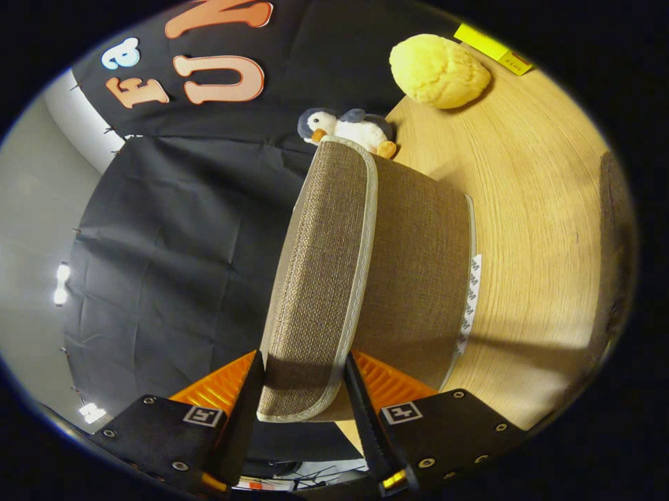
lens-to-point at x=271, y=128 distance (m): 0.81
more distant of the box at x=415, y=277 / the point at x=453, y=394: box at x=415, y=277
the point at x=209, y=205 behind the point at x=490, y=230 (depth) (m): 0.66
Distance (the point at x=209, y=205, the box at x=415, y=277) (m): 0.93
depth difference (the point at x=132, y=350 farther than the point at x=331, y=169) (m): 0.45
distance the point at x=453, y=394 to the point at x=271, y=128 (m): 1.04
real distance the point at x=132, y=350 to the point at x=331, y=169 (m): 1.11
